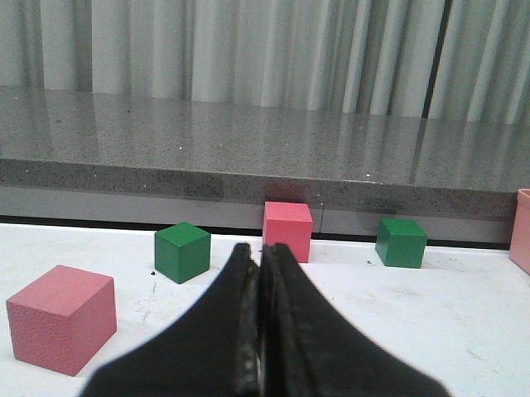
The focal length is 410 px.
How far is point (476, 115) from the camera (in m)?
1.183
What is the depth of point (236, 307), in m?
0.082
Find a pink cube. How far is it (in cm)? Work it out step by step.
Pixel: (61, 316)
Edges: (7, 306), (114, 331)
Span in the image = √((114 - 7)² + (331 - 306)²) = 110 px
Real span ≈ 9.4 cm
Distance from the camera = focal length · real span / span in the image = 410 · 9.4 / 110 = 35.0 cm
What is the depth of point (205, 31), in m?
1.080
